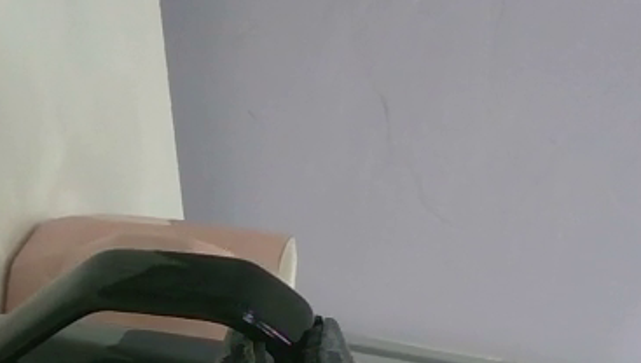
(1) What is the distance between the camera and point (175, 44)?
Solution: 21.2 inches.
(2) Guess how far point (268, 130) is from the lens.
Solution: 23.0 inches.
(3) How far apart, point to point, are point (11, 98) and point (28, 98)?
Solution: 0.5 inches.
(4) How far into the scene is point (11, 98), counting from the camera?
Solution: 11.4 inches.
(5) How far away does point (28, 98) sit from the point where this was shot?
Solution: 11.9 inches.
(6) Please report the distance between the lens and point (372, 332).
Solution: 29.4 inches.
